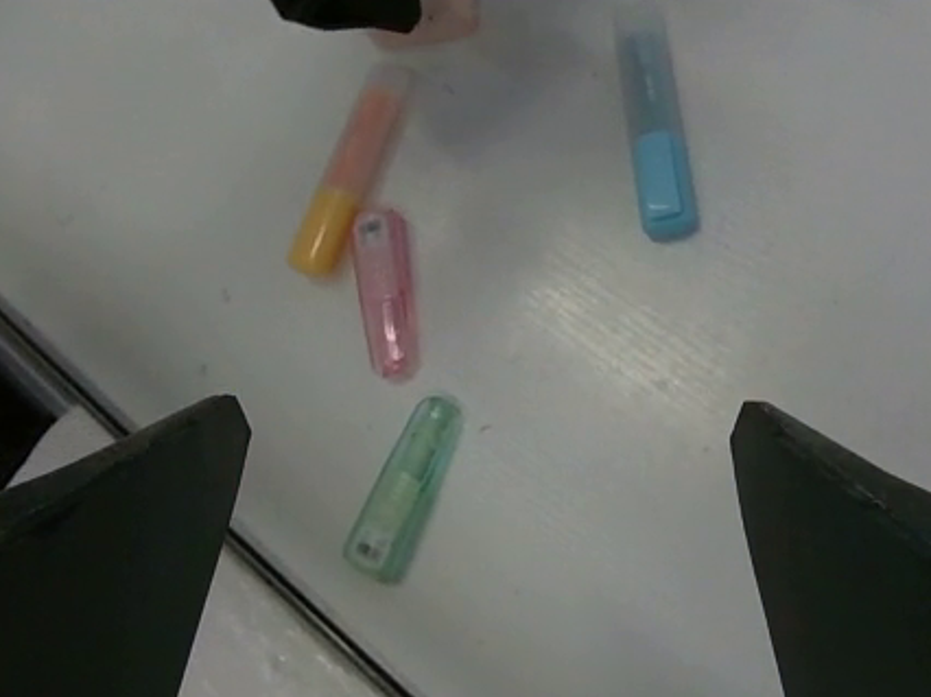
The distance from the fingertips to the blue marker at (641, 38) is 303 mm.
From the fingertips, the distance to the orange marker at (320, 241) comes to 296 mm.
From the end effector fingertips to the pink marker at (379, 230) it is 283 mm.
